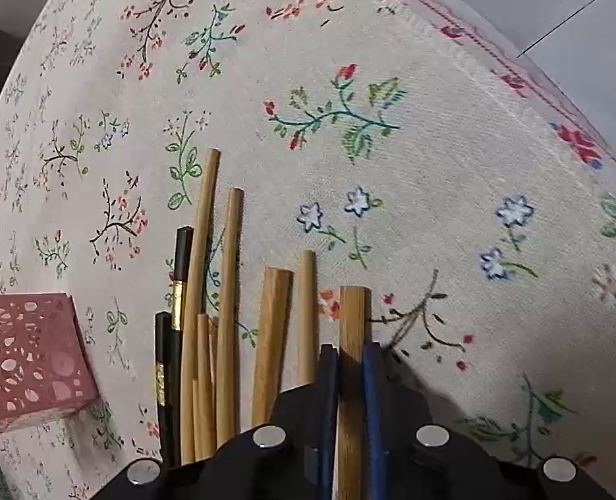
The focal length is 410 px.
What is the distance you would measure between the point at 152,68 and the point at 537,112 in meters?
0.182

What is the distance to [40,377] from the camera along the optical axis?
18.4cm

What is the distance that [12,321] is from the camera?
0.601 ft

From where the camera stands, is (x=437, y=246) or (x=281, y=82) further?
(x=281, y=82)

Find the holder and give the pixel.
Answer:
(6, 364)

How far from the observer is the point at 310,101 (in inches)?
5.30

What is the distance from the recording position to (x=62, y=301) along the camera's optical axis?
0.219m

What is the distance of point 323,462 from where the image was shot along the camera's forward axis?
0.072m

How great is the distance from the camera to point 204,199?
158 millimetres

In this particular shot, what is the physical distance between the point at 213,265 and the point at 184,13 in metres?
0.134

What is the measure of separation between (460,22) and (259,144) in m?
0.086

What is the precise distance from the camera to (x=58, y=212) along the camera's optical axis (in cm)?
23.5

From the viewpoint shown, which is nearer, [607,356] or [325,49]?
[607,356]

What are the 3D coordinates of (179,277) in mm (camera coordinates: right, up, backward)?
(-53, -11, -160)

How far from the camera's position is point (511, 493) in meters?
0.060

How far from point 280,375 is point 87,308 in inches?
5.63

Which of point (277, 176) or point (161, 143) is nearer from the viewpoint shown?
point (277, 176)

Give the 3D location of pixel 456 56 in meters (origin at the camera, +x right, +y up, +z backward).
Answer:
(0.043, 0.058, -0.106)
